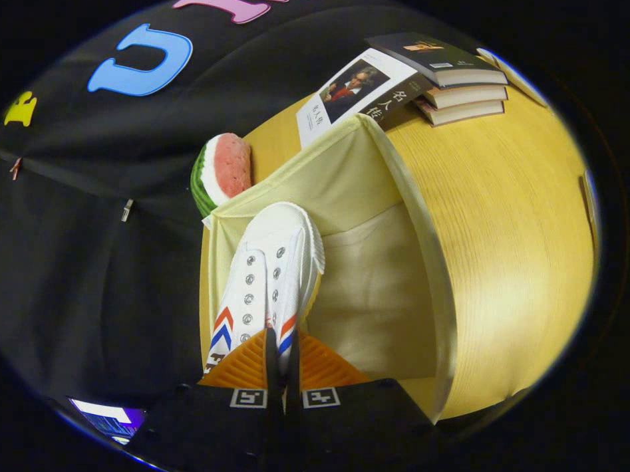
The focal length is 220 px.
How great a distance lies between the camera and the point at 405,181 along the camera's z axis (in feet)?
0.379

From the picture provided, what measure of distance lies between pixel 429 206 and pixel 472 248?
8.8cm

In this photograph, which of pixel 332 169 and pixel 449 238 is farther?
pixel 449 238

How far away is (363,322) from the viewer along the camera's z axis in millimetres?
283

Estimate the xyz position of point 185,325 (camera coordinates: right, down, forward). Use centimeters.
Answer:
(-56.9, 46.5, 78.0)

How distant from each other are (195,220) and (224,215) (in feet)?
2.916

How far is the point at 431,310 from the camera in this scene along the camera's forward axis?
232mm

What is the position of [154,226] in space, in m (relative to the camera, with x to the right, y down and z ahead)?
(-0.731, -0.060, 0.804)

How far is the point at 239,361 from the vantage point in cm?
8.9

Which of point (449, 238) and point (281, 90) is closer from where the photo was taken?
point (449, 238)

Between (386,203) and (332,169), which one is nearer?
(332,169)

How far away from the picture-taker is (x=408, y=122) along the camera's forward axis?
0.300 metres

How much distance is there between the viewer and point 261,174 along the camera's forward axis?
0.498m

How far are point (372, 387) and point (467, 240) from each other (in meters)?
0.242

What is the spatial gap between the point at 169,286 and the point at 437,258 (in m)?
1.013

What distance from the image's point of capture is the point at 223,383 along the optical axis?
2.68 inches

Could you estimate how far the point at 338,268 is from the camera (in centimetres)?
32.4

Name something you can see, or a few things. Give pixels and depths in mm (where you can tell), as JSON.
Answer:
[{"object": "open booklet", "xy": [358, 92], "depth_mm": 264}, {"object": "wooden table", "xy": [491, 248]}, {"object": "lit screen", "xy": [109, 417]}, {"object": "watermelon-slice toy", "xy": [222, 172], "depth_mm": 404}]
